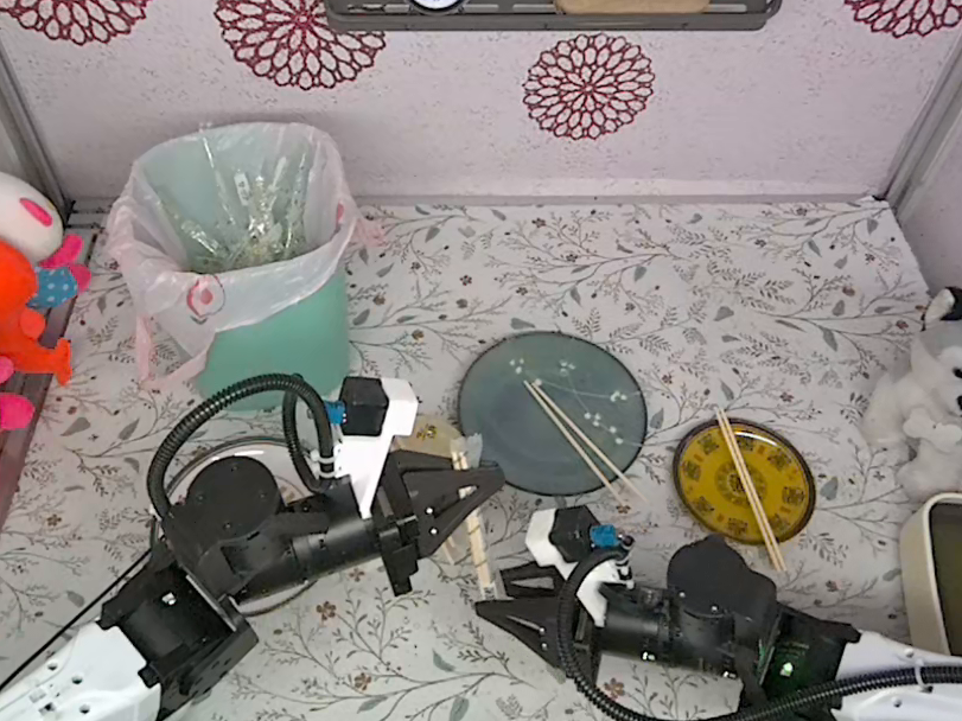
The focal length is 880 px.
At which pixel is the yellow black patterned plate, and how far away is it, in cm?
(708, 484), 96.3 cm
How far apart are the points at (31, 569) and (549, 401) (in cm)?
58.0
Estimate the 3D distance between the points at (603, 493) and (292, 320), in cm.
38.1
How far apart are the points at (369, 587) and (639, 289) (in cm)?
51.3
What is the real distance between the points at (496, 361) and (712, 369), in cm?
26.3
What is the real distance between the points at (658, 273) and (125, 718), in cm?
84.3
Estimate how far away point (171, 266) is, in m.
0.819
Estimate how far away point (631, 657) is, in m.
0.664
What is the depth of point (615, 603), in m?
0.671
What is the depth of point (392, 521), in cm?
58.1
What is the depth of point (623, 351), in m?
1.085
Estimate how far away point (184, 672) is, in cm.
55.0
